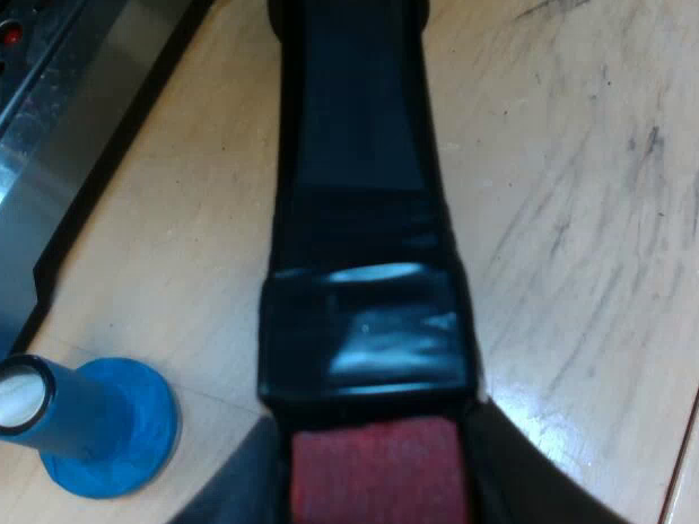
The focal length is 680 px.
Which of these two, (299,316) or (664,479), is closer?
(299,316)

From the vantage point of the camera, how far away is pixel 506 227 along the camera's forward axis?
0.273m

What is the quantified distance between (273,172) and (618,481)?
0.180 m

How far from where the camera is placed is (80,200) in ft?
0.916

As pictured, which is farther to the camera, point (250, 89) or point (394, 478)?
point (250, 89)

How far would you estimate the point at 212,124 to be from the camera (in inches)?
12.10

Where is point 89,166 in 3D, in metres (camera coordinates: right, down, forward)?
(-0.102, -0.038, 0.274)

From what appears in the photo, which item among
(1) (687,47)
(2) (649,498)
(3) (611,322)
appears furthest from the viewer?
(1) (687,47)

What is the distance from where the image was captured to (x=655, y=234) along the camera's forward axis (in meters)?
0.265

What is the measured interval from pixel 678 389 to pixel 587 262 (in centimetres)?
5.6

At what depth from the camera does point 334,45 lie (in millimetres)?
101

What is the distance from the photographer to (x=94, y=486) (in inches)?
9.46

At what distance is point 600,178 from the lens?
0.276m

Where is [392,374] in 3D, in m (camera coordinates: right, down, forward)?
(0.005, 0.013, 0.080)

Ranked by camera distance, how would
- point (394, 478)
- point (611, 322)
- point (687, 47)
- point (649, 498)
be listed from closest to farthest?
point (394, 478), point (649, 498), point (611, 322), point (687, 47)

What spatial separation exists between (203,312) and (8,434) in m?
0.094

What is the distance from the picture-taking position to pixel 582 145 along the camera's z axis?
0.928 feet

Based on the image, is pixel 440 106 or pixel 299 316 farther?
pixel 440 106

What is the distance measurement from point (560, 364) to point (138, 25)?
0.690 ft

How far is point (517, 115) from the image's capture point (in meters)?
0.291

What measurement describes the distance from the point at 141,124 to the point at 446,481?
0.268m

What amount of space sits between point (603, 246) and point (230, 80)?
177mm

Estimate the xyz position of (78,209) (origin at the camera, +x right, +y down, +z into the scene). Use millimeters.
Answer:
(-110, -21, 282)
